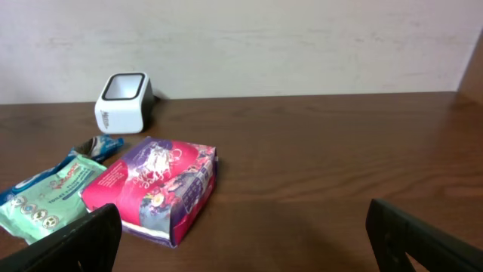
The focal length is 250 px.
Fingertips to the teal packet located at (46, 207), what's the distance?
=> Close to 285 millimeters.
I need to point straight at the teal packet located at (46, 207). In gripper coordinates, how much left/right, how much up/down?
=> Go 218 millimeters to the left and 116 millimeters down.
